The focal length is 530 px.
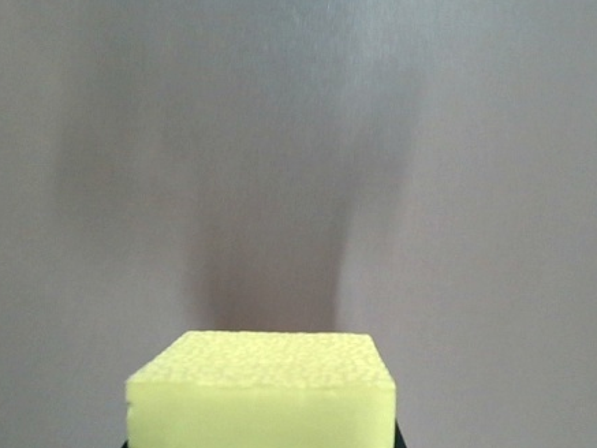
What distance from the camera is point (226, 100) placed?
0.23 m

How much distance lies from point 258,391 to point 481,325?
6.36 inches

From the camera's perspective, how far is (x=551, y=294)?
245 mm

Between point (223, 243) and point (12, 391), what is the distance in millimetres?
113

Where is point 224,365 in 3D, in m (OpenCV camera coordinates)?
(-0.018, 0.035, 0.129)

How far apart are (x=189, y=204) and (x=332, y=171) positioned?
0.06m

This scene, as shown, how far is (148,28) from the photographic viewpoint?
0.23 m

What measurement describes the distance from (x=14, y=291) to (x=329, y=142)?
15.1 centimetres

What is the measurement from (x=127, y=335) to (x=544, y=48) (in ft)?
0.74

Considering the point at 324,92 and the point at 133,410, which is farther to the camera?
the point at 324,92

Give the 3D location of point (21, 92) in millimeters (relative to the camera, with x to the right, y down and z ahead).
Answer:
(-116, -55, 223)

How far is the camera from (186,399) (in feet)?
0.37

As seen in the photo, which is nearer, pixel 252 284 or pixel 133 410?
pixel 133 410

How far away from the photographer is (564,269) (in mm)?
244

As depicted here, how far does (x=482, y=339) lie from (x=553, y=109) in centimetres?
11.0

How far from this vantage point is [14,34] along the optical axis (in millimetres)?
222

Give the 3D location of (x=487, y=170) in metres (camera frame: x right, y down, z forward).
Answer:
(0.085, -0.024, 0.239)

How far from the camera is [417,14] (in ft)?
0.76

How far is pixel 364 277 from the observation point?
238 mm

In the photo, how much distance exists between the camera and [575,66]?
0.24 metres

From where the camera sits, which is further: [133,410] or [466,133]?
[466,133]
